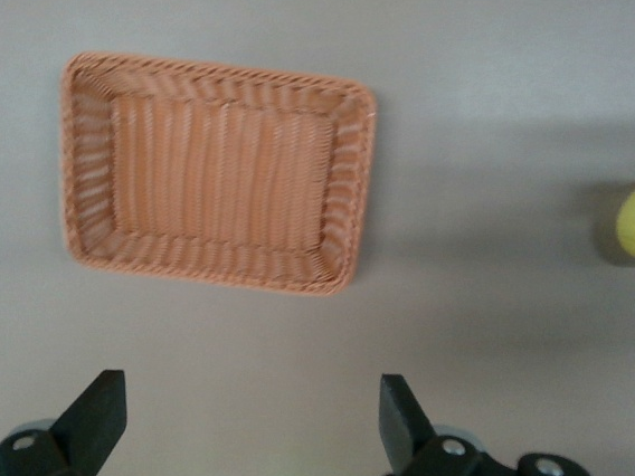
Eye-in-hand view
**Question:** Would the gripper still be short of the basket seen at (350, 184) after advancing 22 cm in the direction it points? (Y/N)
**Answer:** Y.

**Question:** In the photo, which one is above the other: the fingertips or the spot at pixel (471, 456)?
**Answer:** The fingertips.

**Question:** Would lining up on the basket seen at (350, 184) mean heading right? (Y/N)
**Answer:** Y.

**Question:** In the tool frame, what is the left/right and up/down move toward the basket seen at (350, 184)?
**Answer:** 8.9 cm right, 8.9 cm up.

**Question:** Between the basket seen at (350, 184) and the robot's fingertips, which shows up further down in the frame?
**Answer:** The robot's fingertips.

